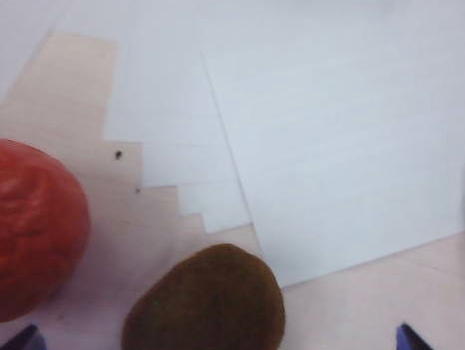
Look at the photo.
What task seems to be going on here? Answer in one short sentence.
The gripper seems to be getting ready to pick up one of the items on the table.
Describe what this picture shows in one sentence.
A round red item, partly out of view, and a brown item that looks like a kiwi are on a light wooden surface with white, paper-like sheets.
Gripper fingertips — closer to the orange-red fruit near column 6, row 230 or the kiwi near column 204, row 320?
kiwi
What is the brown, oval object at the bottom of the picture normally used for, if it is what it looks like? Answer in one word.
Eating
